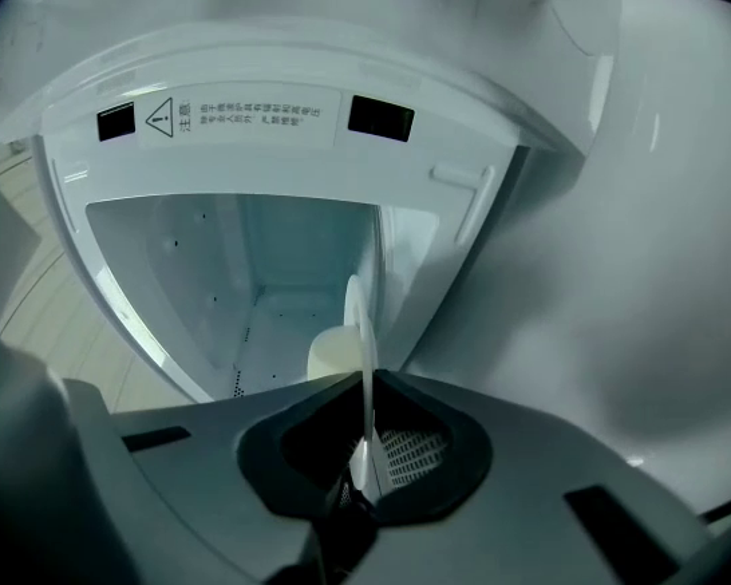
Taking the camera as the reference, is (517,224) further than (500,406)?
Yes

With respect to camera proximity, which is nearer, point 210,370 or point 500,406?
point 500,406

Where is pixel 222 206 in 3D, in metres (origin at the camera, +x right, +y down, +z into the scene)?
(-0.190, -0.110, 0.223)

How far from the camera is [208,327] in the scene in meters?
0.218

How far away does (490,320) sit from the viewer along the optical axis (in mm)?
114

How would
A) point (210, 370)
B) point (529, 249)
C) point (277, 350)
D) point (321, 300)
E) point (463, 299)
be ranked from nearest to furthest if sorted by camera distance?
1. point (529, 249)
2. point (463, 299)
3. point (210, 370)
4. point (277, 350)
5. point (321, 300)

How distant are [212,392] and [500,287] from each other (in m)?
0.287

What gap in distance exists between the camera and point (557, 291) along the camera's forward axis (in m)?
0.072

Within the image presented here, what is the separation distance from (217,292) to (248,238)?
0.101 metres

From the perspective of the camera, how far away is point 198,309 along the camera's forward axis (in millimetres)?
201

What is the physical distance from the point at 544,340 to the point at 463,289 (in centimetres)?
6.4

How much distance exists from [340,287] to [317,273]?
52 millimetres

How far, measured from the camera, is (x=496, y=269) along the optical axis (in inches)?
4.23

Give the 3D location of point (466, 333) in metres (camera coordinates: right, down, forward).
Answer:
(0.072, 0.030, 0.134)

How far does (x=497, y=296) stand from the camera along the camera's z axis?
0.354 ft

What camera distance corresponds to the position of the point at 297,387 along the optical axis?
0.278 feet

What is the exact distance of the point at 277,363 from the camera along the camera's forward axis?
11.46 inches

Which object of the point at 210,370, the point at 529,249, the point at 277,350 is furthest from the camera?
the point at 277,350

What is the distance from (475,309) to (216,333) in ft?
0.965

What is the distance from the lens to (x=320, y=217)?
0.298 metres

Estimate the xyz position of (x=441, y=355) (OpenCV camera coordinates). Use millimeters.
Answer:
(63, 54, 162)

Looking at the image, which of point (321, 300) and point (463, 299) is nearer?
point (463, 299)

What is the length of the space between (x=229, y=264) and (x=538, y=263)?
0.349 metres
